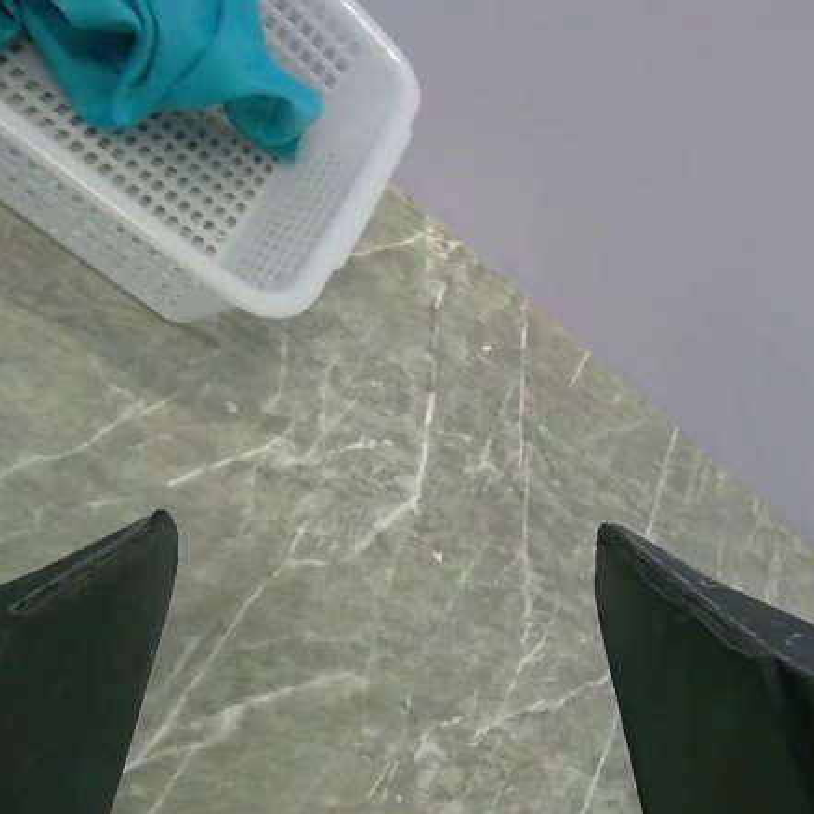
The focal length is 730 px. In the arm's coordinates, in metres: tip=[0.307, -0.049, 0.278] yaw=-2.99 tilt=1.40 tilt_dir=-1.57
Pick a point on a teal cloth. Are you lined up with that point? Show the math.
Teal cloth: at (127, 60)
Going straight down, the gripper lands at: (30, 682)
Gap right in the image: about -0.043 m, after correcting for the viewing angle (in raw pixels, the point is right of the landing spot)
Gap up in the image: about 0.329 m
Image right, in the arm's axes = (cos(yaw), sin(yaw)) = (cos(-2.99), sin(-2.99)) = (-0.989, -0.151)
Image up, in the arm's axes = (-sin(yaw), cos(yaw)) = (0.151, -0.989)
Move = gap right * image right + gap up * image up = -0.043 * (-0.989, -0.151) + 0.329 * (0.151, -0.989) = (0.092, -0.319) m
Goal = tip + move = (0.307, -0.049) + (0.092, -0.319) = (0.399, -0.368) m
Length of the move = sqrt(0.092^2 + (-0.319)^2) = 0.332 m
Lined up (within 0.02 m)? 0.332 >= 0.02, so no
